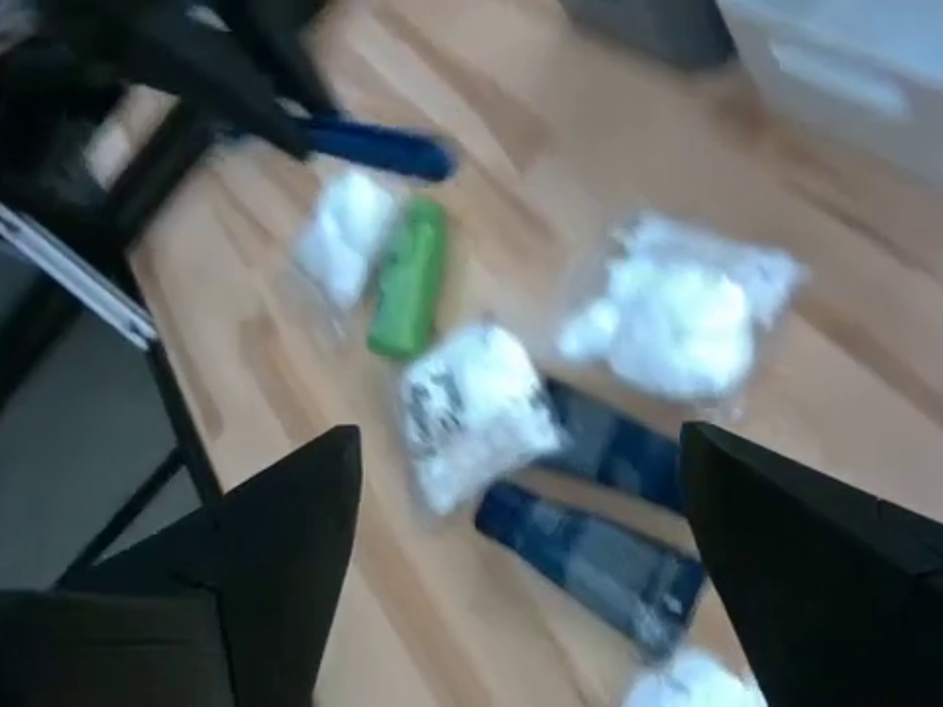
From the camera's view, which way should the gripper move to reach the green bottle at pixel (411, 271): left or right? left
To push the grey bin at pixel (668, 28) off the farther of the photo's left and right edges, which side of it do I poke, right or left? right
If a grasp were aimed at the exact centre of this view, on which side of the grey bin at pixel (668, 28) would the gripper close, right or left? left
